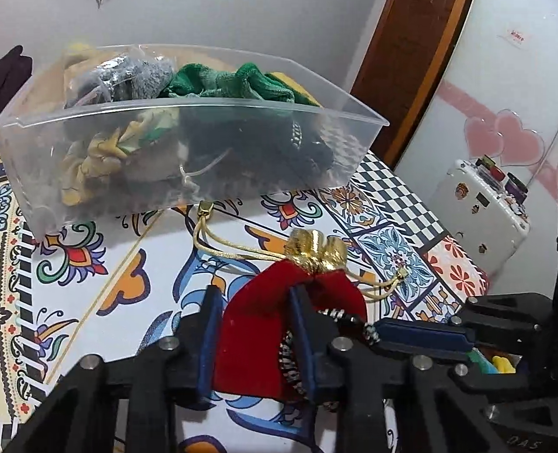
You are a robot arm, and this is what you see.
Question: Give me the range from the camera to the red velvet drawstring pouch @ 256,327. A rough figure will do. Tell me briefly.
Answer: It's about 12 cm away.

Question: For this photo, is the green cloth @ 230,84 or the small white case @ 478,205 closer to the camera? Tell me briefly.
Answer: The green cloth is nearer the lens.

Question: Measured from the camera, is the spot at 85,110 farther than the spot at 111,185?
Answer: no

